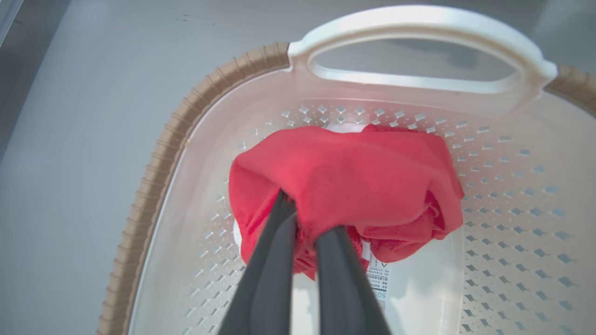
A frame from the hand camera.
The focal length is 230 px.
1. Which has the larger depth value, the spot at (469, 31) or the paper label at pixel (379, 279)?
paper label at pixel (379, 279)
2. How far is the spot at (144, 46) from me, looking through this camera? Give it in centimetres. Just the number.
34.6
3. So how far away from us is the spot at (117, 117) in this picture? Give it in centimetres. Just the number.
32.9
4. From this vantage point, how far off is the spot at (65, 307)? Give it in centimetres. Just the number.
28.8
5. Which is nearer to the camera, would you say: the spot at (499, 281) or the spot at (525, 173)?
spot at (525, 173)
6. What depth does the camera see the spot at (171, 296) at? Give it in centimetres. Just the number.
12.7
